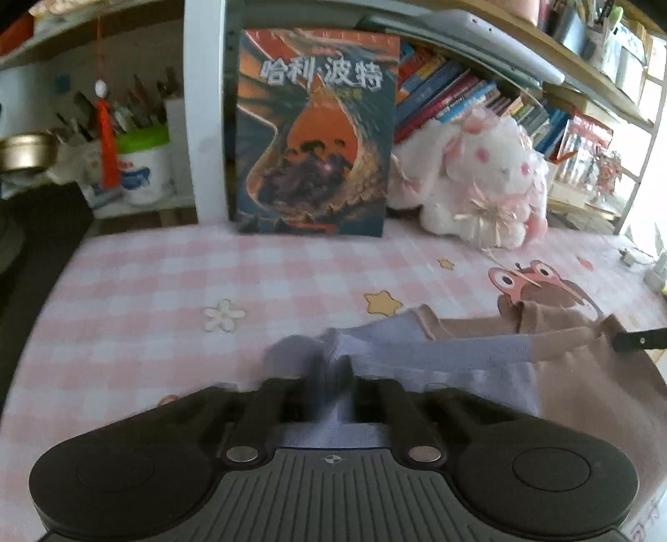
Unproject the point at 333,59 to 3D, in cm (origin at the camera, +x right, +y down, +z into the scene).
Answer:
(-0.1, -22.8, 25.2)

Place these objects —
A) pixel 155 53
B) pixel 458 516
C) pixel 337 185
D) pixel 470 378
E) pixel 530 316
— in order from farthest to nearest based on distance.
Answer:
pixel 155 53 → pixel 337 185 → pixel 530 316 → pixel 470 378 → pixel 458 516

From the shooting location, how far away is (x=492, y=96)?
0.40m

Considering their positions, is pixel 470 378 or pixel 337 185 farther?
pixel 337 185

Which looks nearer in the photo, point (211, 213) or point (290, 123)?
point (290, 123)

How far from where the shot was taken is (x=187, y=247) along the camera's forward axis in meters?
0.31

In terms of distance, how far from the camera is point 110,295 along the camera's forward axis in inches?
9.62

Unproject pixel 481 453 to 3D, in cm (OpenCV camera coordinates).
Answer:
(3.2, 3.7, 5.6)

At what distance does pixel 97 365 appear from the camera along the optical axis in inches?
7.40

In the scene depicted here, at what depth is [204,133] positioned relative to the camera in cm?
27.9

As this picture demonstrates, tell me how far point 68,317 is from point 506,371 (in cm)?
38.3

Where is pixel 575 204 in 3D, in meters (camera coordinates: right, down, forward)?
(0.501, -0.173, 0.489)

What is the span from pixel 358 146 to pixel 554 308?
27.5cm

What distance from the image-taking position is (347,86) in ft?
0.87

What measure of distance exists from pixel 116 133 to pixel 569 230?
2.727 ft

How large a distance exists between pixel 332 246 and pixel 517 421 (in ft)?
0.94

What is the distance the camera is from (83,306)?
0.749 ft

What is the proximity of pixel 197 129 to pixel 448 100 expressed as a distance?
1.145 ft

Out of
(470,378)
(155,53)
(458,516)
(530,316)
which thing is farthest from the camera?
(155,53)

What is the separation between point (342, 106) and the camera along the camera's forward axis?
27.6cm

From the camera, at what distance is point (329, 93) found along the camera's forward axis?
0.27 metres

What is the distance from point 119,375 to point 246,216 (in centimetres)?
21.1

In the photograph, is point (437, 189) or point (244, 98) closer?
point (244, 98)
